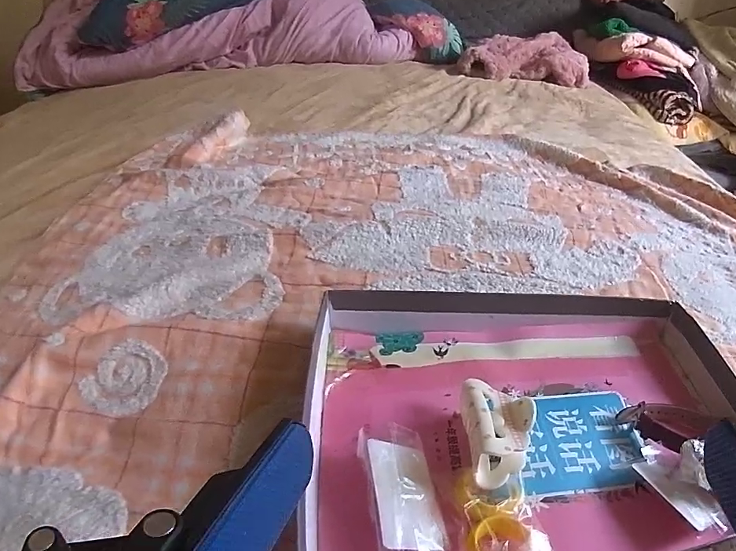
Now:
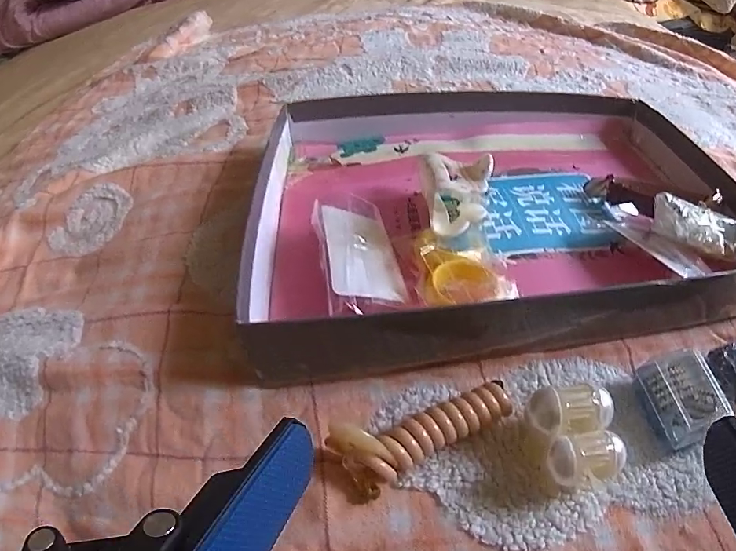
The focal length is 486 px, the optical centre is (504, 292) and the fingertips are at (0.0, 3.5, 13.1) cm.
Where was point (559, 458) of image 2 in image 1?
out of view
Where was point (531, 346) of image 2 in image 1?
out of view
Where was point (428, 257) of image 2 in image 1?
[471, 512]
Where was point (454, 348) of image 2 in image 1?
out of view
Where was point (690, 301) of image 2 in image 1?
out of view
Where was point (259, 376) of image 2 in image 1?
out of view
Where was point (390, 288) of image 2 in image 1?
[434, 538]
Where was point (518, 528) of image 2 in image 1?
out of view
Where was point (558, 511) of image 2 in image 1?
out of view
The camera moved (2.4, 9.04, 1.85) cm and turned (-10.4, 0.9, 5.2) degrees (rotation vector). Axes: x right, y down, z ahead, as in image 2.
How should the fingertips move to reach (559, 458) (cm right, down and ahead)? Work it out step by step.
Match in image 1: out of view, so can't triangulate
Depth by eye ≈ 17.2 cm
Right of the camera ≈ 2.1 cm
Down from the camera ≈ 6.2 cm
From the fingertips = (right, down, depth) − fingertips = (2.1, 6.2, 17.2) − (0.0, 3.5, 13.1) = (2.1, 2.7, 4.1) cm
Between the fingers? no
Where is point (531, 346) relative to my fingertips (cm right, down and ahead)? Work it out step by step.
Match in image 1: out of view, so can't triangulate
Depth by eye ≈ 22.5 cm
Right of the camera = (x − centre x) × depth / focal length = (531 − 504) × 22.5 / 486 = 1.2 cm
Down from the camera = (y − centre y) × depth / focal length = (346 − 292) × 22.5 / 486 = 2.5 cm
From the fingertips = (right, down, depth) − fingertips = (1.2, 2.5, 22.5) − (0.0, 3.5, 13.1) = (1.2, -1.0, 9.4) cm
Between the fingers? no
